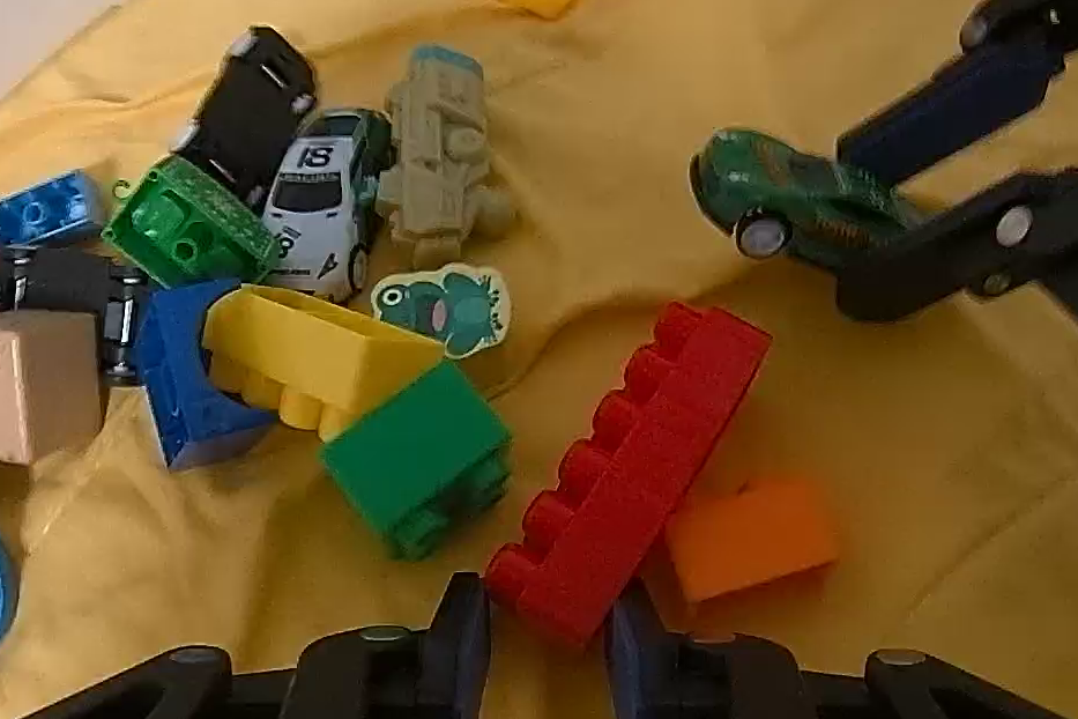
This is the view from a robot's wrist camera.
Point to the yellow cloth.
(894, 461)
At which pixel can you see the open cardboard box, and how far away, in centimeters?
can't see any open cardboard box
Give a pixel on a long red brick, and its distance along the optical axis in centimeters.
(629, 473), 13.9 centimeters
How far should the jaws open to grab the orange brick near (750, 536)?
1.8 centimeters
